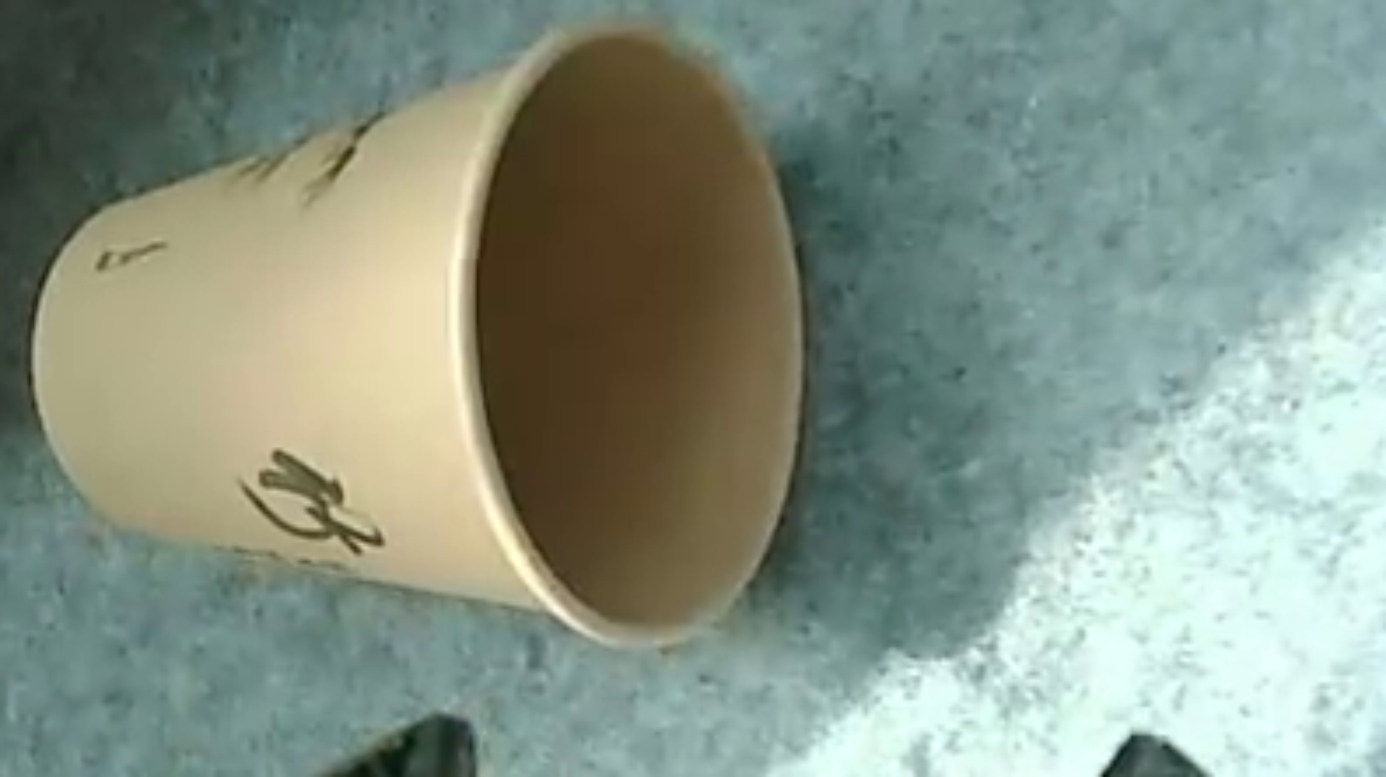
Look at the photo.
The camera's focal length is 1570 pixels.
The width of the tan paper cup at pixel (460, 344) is 61 millimetres.
